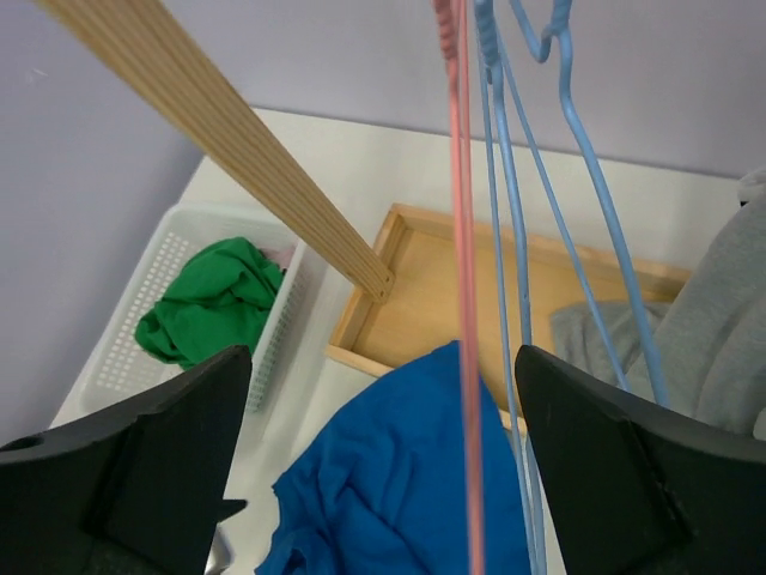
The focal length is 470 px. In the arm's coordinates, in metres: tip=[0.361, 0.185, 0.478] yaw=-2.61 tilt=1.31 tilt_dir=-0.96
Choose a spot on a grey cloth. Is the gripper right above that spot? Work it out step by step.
Grey cloth: pixel (711, 332)
Spot straight below the gripper: (498, 463)
Error right in the picture ≈ 0.197 m
Error up in the picture ≈ 0.087 m
Picture right, in the arm's axes = (cos(yaw), sin(yaw)) = (cos(-2.61), sin(-2.61)) = (-0.862, -0.507)
Picture up, in the arm's axes = (-sin(yaw), cos(yaw)) = (0.507, -0.862)
Move = error right * picture right + error up * picture up = 0.197 * (-0.862, -0.507) + 0.087 * (0.507, -0.862) = (-0.126, -0.175) m
New position = tip + move = (0.361, 0.185) + (-0.126, -0.175) = (0.235, 0.010) m
Length of the move = sqrt((-0.126)^2 + (-0.175)^2) = 0.216 m
Lined up (within 0.02 m)? 0.216 >= 0.02, so no
